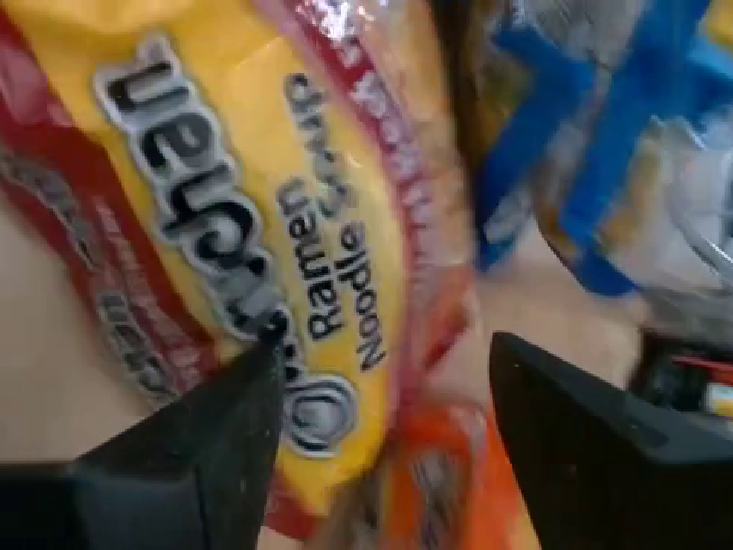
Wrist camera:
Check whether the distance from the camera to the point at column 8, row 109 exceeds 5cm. yes
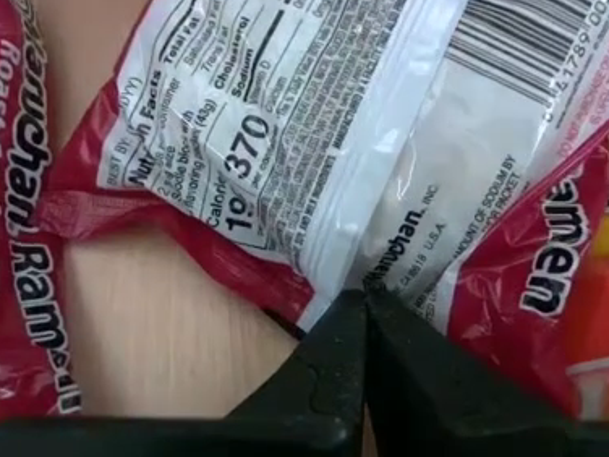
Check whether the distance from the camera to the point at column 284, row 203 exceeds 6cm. yes
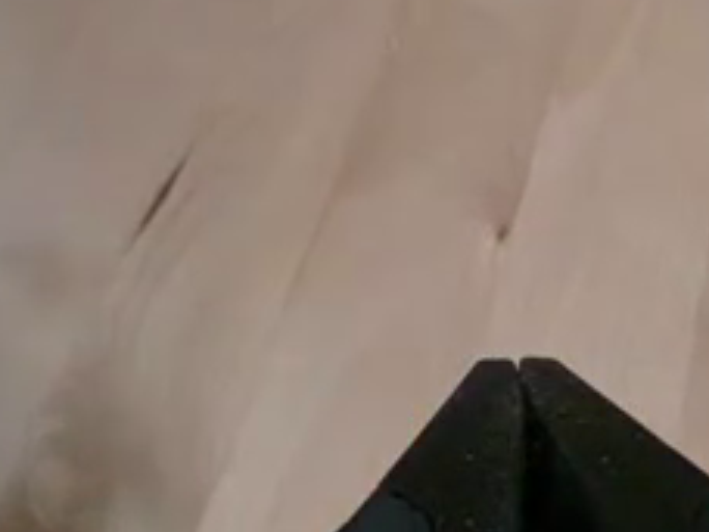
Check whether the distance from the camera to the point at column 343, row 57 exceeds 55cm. no
